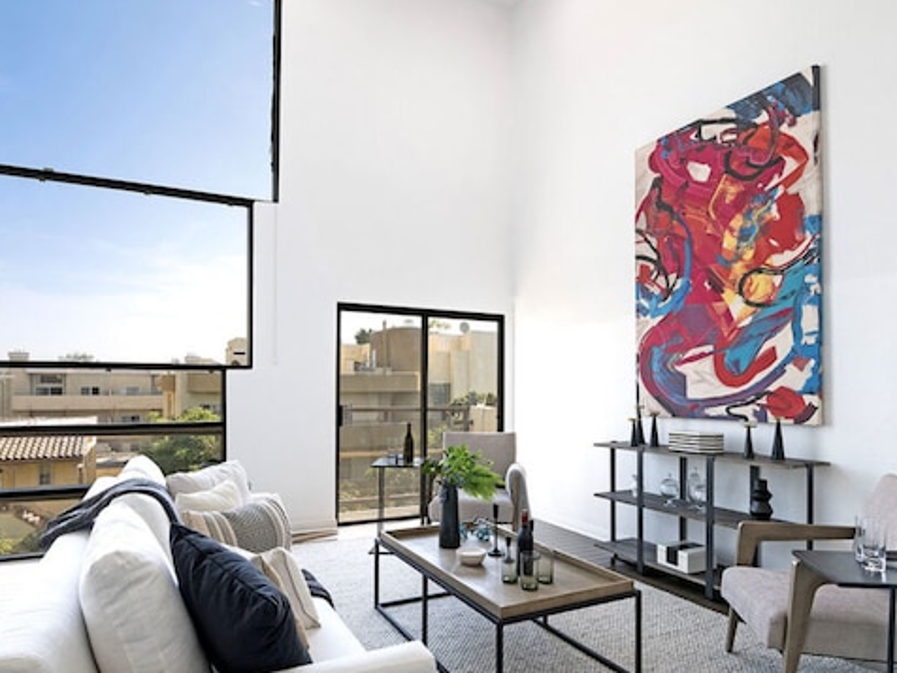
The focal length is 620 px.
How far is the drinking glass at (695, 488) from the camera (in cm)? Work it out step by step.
Endpoints: (696, 470), (696, 511)
Actual span ≈ 28.5 cm
Span in the image = 511 - 470 = 41 px
Distance from the camera = focal length * actual span / span in the image = 620 * 28.5 / 41 = 431.0 cm
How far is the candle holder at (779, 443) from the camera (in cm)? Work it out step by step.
Endpoints: (775, 421), (779, 460)
Actual span ≈ 23.7 cm
Span in the image = sqrt((779 - 775)^2 + (460 - 421)^2) = 39 px
Distance from the camera = focal length * actual span / span in the image = 620 * 23.7 / 39 = 376.8 cm
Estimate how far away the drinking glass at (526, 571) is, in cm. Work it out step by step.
Endpoints: (525, 552), (528, 591)
Actual span ≈ 16.9 cm
Span in the image = sqrt((528 - 525)^2 + (591 - 552)^2) = 39 px
Distance from the camera = focal length * actual span / span in the image = 620 * 16.9 / 39 = 268.7 cm
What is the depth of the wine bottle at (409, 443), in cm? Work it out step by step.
Endpoints: (408, 422), (408, 464)
Actual span ≈ 35.2 cm
Span in the image = 464 - 422 = 42 px
Distance from the camera = focal length * actual span / span in the image = 620 * 35.2 / 42 = 519.6 cm
